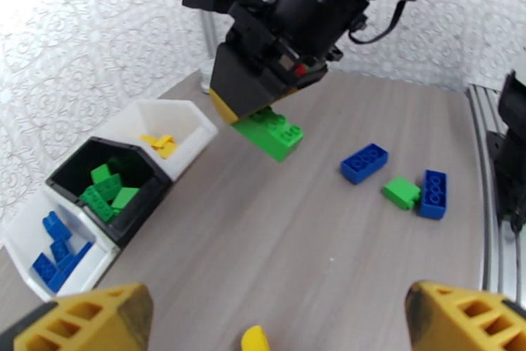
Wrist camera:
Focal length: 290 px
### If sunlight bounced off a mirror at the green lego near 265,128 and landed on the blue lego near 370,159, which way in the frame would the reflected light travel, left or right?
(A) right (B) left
A

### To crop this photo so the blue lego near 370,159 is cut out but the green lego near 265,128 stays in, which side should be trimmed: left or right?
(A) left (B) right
B

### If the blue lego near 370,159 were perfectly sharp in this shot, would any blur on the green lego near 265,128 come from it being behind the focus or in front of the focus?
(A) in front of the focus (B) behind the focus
A

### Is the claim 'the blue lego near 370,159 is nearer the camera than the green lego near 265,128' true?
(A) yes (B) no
B

